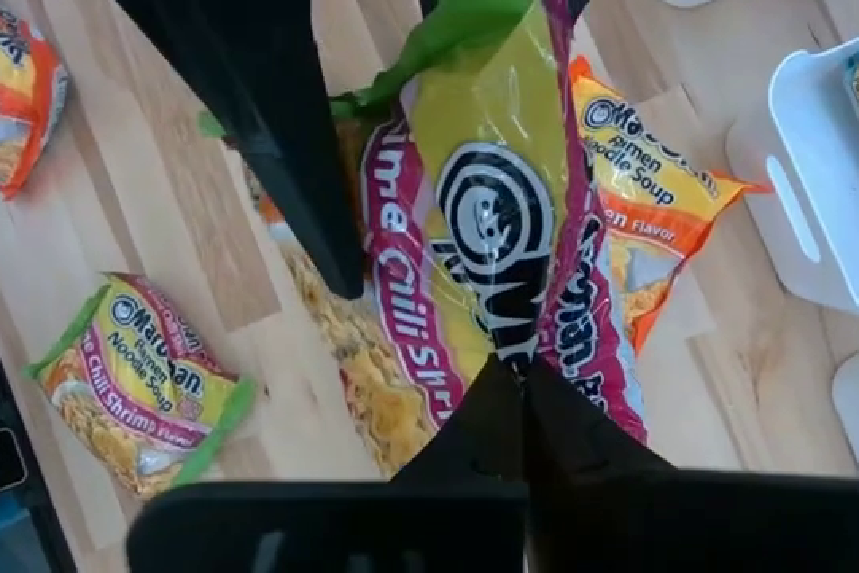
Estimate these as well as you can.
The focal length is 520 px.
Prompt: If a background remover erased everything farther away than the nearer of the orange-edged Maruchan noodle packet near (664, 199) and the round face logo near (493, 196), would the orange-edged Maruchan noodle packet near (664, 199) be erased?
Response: yes

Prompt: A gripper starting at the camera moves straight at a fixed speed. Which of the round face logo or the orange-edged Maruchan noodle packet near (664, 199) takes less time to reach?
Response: the round face logo

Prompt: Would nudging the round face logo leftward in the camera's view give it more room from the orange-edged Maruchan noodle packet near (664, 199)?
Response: yes

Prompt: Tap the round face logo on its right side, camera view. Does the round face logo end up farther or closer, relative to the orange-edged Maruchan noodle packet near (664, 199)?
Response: farther

